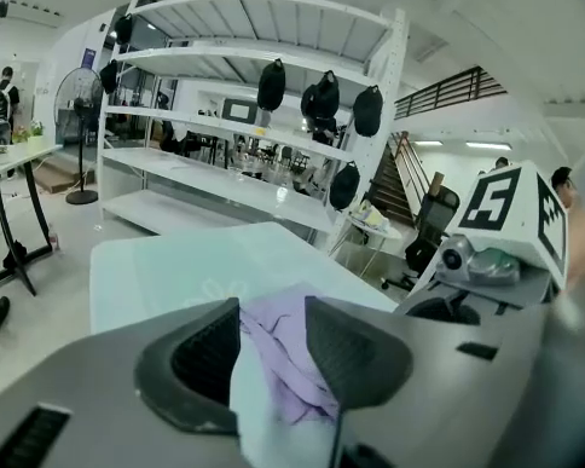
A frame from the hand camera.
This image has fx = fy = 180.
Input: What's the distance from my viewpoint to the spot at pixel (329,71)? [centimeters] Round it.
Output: 71 centimeters
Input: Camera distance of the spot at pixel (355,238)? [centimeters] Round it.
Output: 184 centimeters
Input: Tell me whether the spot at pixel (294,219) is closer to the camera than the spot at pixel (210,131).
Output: Yes
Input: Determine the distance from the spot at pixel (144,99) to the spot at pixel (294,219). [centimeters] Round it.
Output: 620 centimeters
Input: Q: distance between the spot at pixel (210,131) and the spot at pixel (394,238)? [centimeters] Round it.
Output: 233 centimeters
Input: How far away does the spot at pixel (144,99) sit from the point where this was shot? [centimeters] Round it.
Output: 342 centimeters
